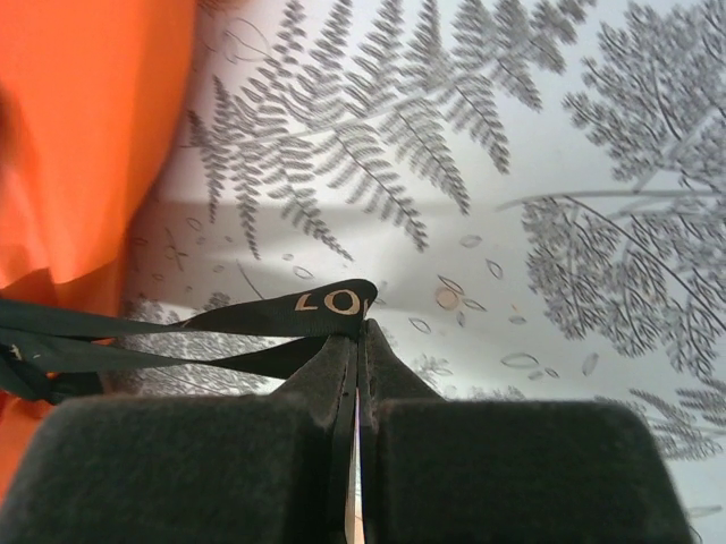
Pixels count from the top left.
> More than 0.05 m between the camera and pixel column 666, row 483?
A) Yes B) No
B)
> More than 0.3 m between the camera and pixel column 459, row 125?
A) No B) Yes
A)
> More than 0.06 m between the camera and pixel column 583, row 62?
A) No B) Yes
B)
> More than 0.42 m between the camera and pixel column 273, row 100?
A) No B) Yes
A)
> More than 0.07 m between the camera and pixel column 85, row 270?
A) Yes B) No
A)
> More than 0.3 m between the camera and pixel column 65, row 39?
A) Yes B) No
B)
